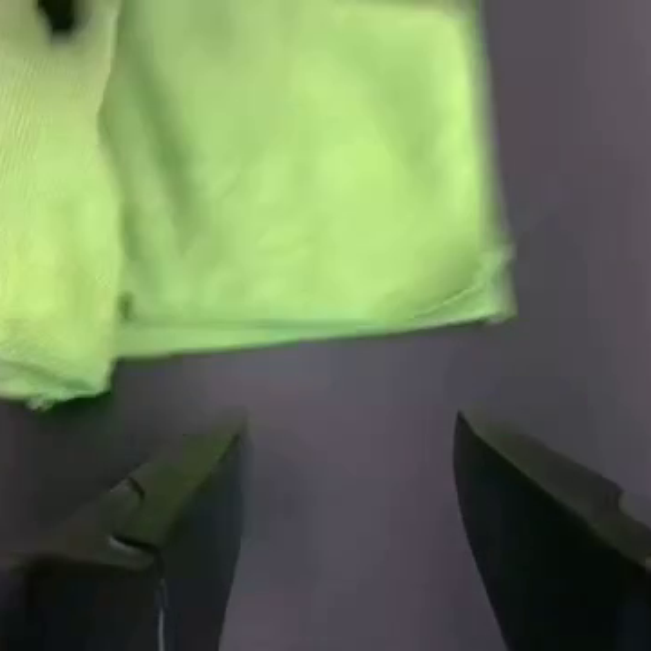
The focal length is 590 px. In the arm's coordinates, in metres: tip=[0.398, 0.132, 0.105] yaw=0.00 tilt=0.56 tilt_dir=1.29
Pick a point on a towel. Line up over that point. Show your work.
Towel: pixel (245, 181)
Spot straight below the gripper: (278, 430)
Offset right in the picture ≈ -0.016 m
Offset up in the picture ≈ 0.091 m
Picture right, in the arm's axes = (cos(yaw), sin(yaw)) = (cos(0.00), sin(0.00)) = (1.000, 0.000)
Picture up, in the arm's axes = (-sin(yaw), cos(yaw)) = (0.000, 1.000)
Move = offset right × picture right + offset up × picture up = -0.016 × (1.000, 0.000) + 0.091 × (0.000, 1.000) = (-0.016, 0.091) m
Target = tip + move = (0.398, 0.132) + (-0.016, 0.091) = (0.382, 0.223) m
Distance to move = √((-0.016)² + 0.091²) = 0.092 m
Lined up already (within 0.02 m)? 0.092 ≥ 0.02, so no
